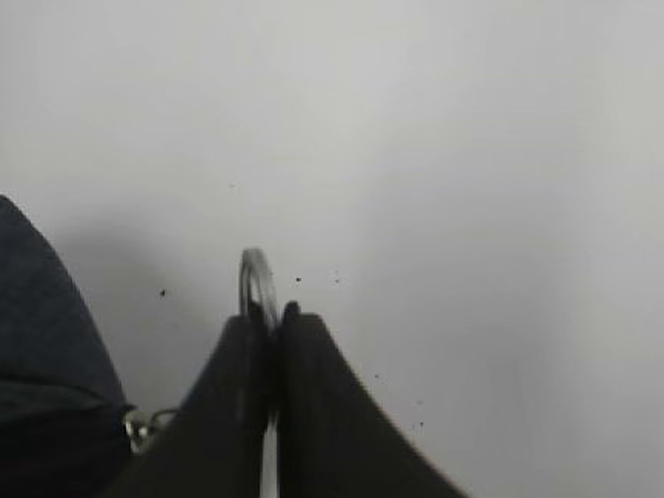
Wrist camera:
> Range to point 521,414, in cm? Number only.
25
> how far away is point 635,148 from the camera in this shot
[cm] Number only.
30
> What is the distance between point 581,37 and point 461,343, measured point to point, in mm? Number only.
161
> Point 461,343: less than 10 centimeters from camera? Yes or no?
no
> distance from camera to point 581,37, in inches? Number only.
13
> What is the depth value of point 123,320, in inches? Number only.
11
